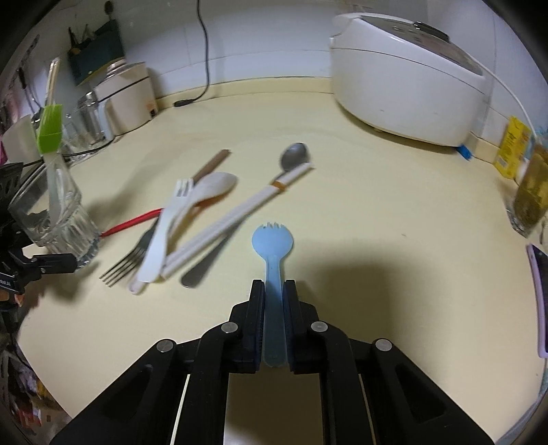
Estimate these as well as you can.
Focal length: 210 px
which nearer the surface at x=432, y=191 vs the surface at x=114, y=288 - The surface at x=114, y=288
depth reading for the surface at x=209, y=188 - 18.9 cm
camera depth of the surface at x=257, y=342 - 7.3 cm
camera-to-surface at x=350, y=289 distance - 13.0 cm
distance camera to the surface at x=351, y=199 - 18.4 cm
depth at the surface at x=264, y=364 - 10.5 cm
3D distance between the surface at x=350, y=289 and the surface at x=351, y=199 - 9.0 cm
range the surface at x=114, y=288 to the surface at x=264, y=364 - 14.1 cm
